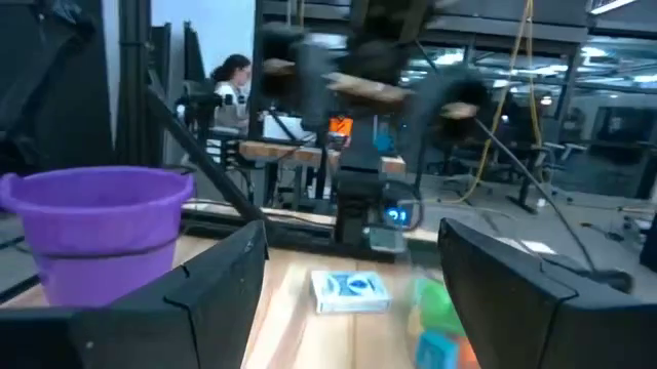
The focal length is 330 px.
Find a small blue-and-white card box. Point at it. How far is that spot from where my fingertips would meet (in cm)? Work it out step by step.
Where the fingertips would meet: pixel (359, 237), depth ≈ 10.9 cm
Small blue-and-white card box: pixel (350, 291), depth ≈ 41.5 cm
Ahead = object depth - fingertip depth = 41.5 - 10.9 = 30.6 cm
Right of the fingertips ≈ 1.9 cm
Down from the fingertips ≈ 12.0 cm
Total distance = √(ahead² + right² + down²) = √(30.6² + 1.9² + 12.0²) = 32.9 cm
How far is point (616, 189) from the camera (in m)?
4.374
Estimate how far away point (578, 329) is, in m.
0.054
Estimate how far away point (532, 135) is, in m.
3.889
